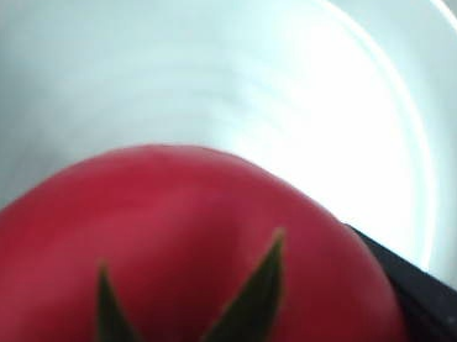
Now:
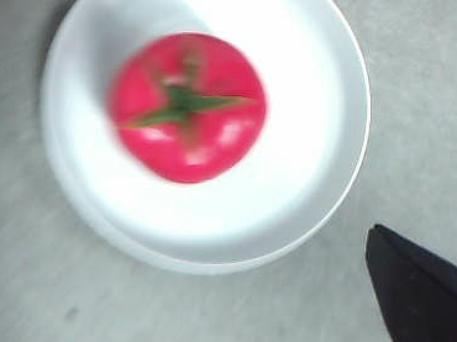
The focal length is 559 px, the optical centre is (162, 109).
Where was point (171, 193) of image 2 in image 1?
out of view
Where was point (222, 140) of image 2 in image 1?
out of view
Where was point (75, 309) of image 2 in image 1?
out of view
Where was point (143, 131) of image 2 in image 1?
out of view
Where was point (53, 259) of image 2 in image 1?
out of view
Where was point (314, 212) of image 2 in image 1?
out of view
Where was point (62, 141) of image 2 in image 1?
out of view
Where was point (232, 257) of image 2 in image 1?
out of view
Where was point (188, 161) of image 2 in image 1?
out of view
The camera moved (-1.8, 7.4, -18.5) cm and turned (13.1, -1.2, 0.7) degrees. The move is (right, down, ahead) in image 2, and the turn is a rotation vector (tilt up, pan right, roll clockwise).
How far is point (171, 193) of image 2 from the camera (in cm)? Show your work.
Same point in image 1: out of view, so can't triangulate
Depth by eye ≈ 32.5 cm
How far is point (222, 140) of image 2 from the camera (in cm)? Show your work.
Same point in image 1: out of view, so can't triangulate
Depth by eye ≈ 28.4 cm
